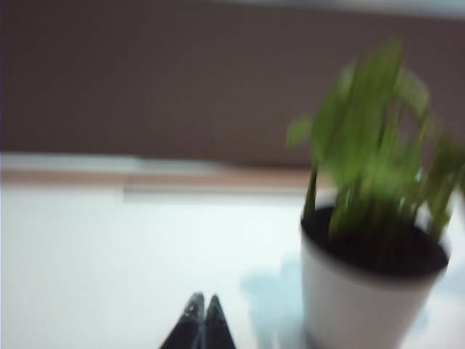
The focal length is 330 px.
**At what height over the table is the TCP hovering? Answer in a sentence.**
To bring its tips level with the table, the hand must descend 23 cm.

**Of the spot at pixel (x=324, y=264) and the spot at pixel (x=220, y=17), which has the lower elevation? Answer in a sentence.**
Of the spot at pixel (x=324, y=264) and the spot at pixel (x=220, y=17), the spot at pixel (x=324, y=264) is lower.

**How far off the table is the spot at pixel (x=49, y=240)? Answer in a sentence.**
Measured up from the table, the spot at pixel (x=49, y=240) is at 0 cm.

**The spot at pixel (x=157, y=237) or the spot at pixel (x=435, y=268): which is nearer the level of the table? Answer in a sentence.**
The one that's lower is the spot at pixel (x=157, y=237).

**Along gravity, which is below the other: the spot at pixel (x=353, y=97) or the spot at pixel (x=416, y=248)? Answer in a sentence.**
The one that's lower is the spot at pixel (x=416, y=248).

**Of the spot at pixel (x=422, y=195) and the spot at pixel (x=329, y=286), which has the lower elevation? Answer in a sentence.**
The one that's lower is the spot at pixel (x=329, y=286).

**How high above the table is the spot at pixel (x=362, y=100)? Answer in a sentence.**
The spot at pixel (x=362, y=100) is 27 cm above the table.

